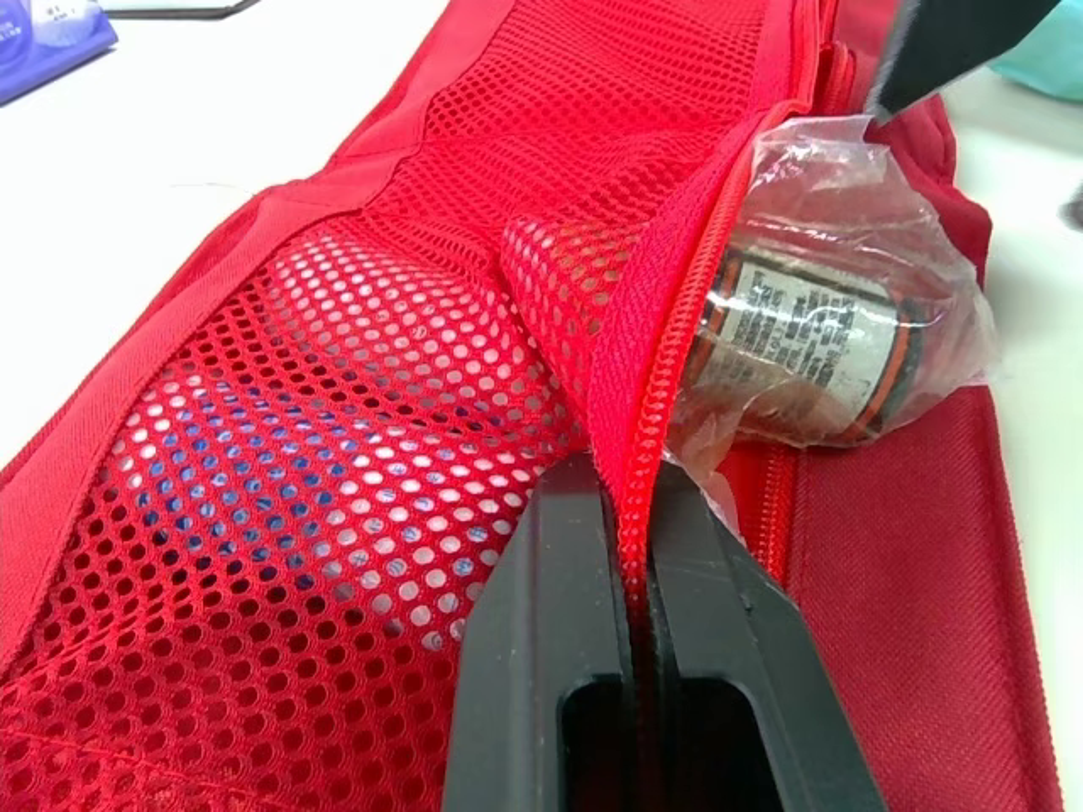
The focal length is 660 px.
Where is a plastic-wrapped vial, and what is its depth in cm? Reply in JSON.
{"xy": [811, 330], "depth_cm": 11.0}
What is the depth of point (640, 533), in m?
0.067
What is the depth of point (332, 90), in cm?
25.9
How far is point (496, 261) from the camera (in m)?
0.132
